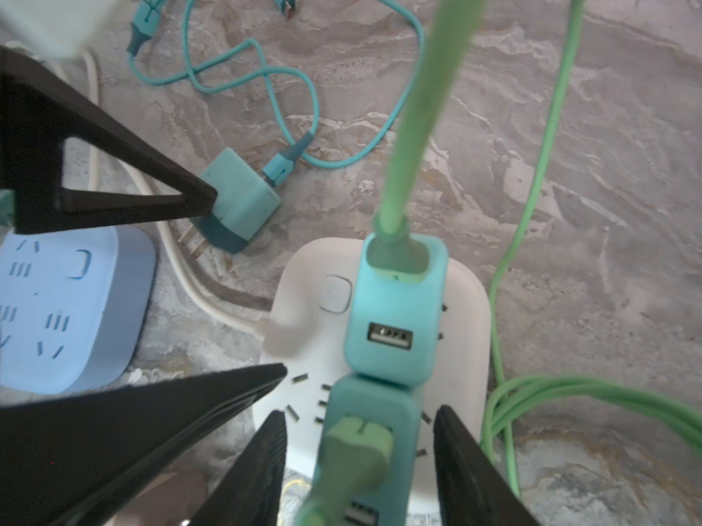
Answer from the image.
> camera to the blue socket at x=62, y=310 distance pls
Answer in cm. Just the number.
16.9
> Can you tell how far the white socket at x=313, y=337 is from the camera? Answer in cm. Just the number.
13.4
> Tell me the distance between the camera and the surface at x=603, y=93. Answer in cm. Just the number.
15.6
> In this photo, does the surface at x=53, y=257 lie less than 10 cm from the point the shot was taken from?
No.
